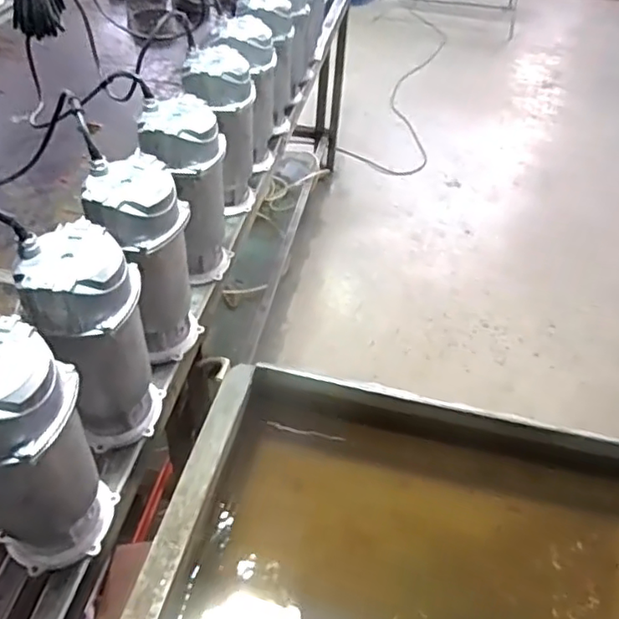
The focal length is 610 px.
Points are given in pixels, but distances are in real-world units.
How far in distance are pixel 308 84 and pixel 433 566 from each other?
1332 mm

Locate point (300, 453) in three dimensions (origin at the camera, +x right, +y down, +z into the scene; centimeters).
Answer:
(-1.5, 24.0, 101.8)

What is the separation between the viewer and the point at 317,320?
7.263 ft

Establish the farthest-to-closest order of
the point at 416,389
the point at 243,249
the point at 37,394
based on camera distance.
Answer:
the point at 243,249 > the point at 416,389 > the point at 37,394

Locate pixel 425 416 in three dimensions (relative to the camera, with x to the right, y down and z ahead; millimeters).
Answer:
(196, 181, 1036)

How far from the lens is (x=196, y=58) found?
1073 millimetres

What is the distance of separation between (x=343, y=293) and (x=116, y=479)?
1.568 m

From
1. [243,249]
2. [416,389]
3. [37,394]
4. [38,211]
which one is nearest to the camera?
[37,394]

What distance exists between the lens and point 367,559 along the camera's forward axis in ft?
3.113

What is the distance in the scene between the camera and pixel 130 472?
82.9 cm

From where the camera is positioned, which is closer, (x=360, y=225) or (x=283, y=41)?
(x=283, y=41)

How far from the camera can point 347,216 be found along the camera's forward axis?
8.834ft

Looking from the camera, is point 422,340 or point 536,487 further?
point 422,340

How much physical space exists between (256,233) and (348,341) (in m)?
0.688

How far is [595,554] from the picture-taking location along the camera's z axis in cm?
95.7

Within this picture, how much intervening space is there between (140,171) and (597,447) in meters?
0.785

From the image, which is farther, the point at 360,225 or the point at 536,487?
the point at 360,225

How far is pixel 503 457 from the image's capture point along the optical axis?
1.023 m

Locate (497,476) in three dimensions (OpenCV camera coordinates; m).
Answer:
(0.313, 0.278, 1.019)

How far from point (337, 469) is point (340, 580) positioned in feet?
0.558

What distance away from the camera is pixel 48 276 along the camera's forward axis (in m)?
0.662

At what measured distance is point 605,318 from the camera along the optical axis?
2.423 metres

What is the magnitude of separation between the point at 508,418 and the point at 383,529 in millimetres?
266
